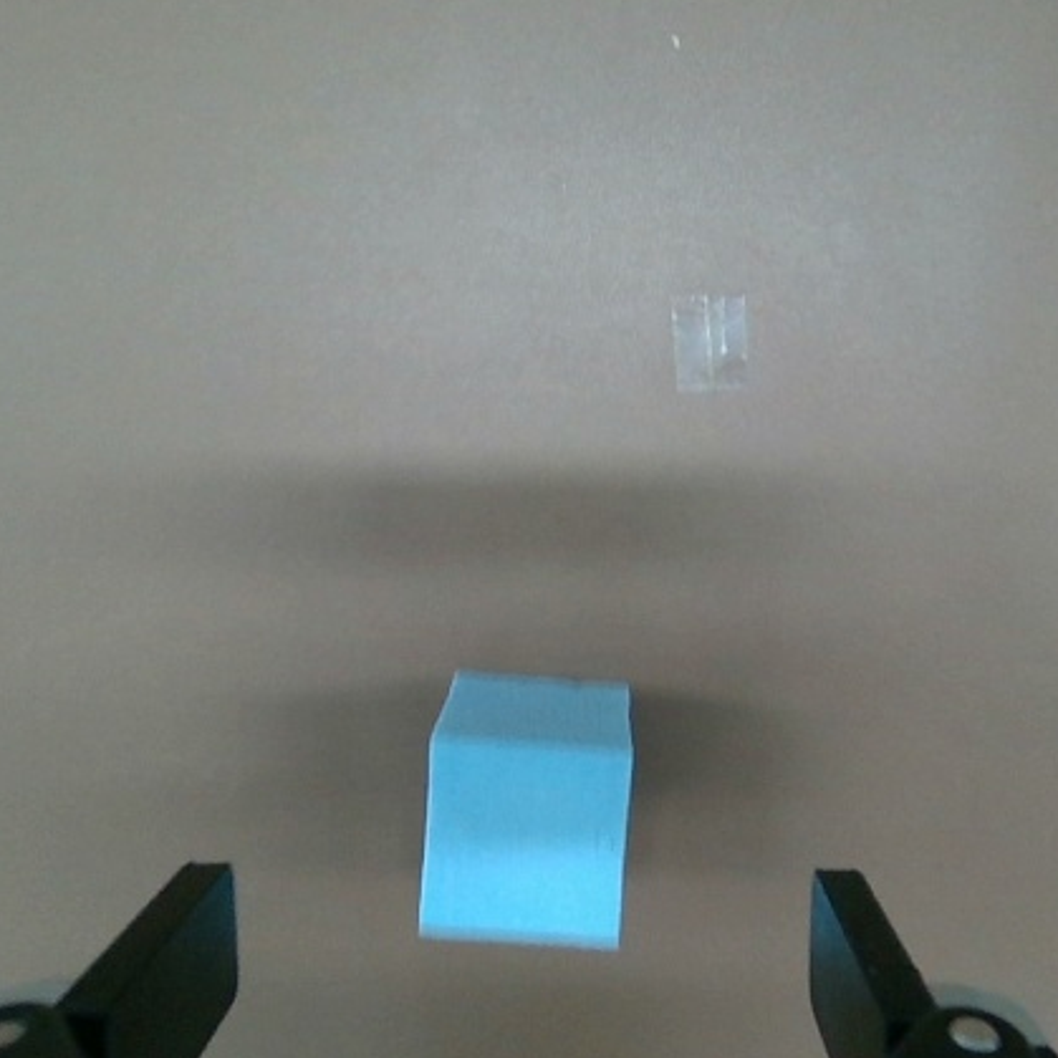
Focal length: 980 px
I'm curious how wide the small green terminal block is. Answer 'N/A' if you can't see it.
N/A

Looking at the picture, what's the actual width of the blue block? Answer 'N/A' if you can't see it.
~5.8 cm

